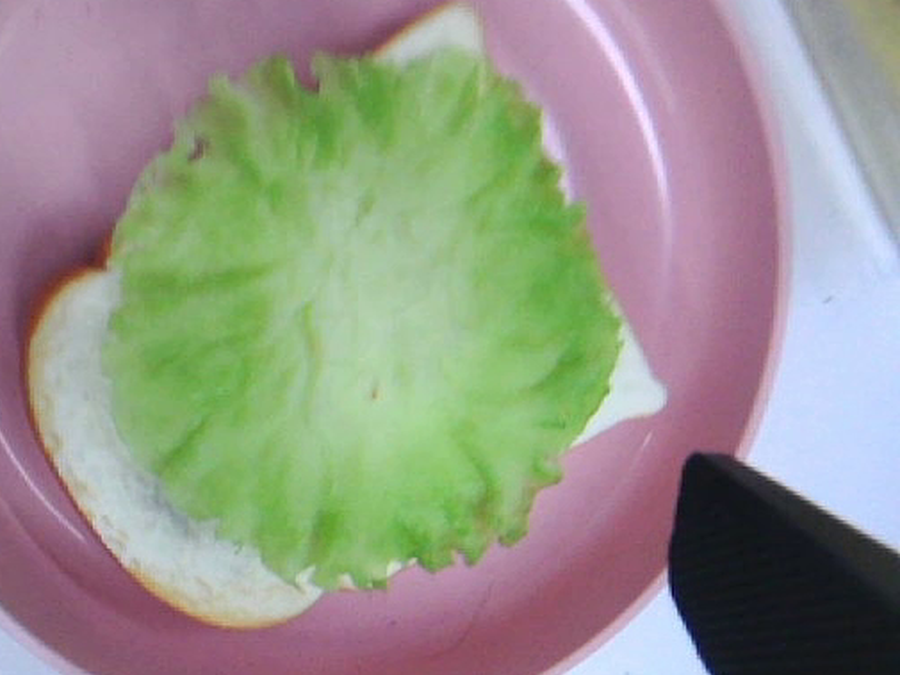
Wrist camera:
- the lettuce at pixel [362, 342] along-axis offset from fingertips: 7.9cm.
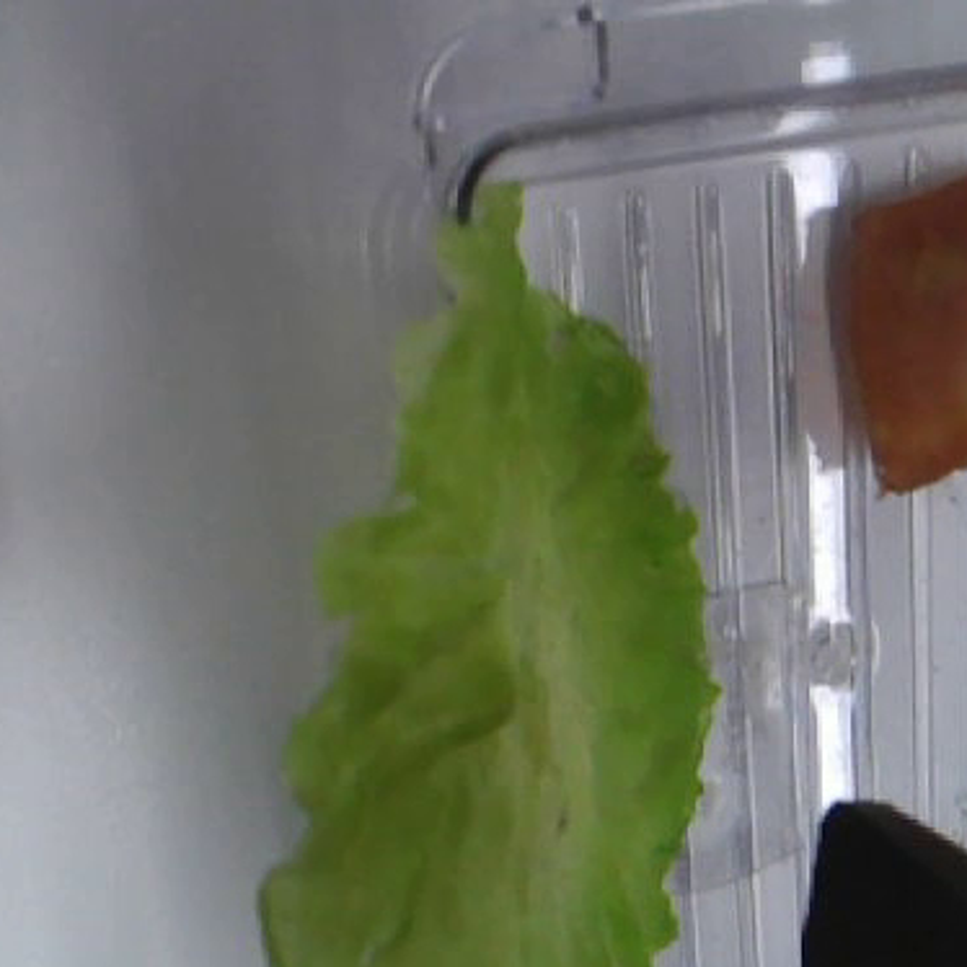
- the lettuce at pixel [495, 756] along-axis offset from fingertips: 1.6cm.
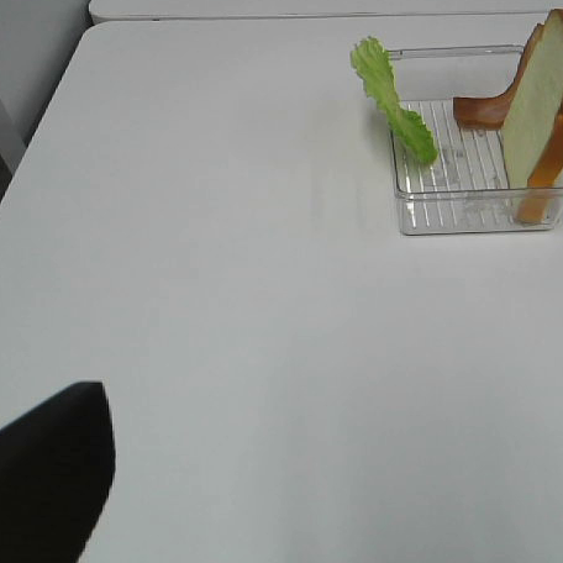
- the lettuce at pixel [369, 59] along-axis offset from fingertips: 43.0cm.
